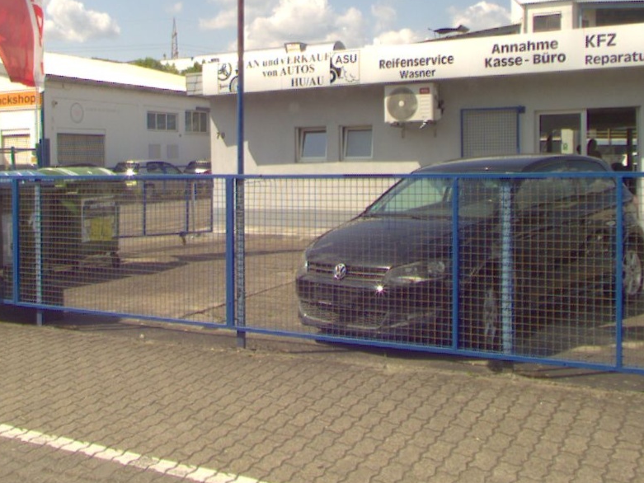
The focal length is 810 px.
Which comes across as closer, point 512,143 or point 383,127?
point 512,143

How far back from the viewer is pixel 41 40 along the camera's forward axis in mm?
11914

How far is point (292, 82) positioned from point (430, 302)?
10527 millimetres

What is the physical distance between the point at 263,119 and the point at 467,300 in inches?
435

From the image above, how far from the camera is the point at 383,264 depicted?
5.53 metres

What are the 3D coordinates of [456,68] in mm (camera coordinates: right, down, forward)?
(2272, -2851, 14040)

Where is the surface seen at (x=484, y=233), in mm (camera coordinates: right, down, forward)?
(1013, -57, 5297)

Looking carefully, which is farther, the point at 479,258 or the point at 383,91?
the point at 383,91

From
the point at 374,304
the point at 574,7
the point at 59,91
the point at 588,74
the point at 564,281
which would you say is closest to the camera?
the point at 564,281

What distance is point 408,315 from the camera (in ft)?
19.5

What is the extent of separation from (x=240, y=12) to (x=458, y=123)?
946 centimetres

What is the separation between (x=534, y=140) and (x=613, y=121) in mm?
7899

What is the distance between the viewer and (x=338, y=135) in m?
15.8

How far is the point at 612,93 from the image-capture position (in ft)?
45.1

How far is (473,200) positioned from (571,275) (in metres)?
0.72

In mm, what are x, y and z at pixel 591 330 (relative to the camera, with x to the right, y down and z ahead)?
(2165, 676, 6972)

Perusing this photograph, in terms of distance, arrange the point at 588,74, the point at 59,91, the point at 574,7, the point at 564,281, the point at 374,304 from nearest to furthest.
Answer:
the point at 564,281
the point at 374,304
the point at 588,74
the point at 59,91
the point at 574,7

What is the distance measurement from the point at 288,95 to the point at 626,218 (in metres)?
11.8

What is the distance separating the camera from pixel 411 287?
5624 millimetres

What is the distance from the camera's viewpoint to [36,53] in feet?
38.3

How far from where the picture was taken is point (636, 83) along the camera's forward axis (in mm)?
13582

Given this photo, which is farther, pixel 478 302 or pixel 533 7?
pixel 533 7

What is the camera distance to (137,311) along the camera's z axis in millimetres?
8107
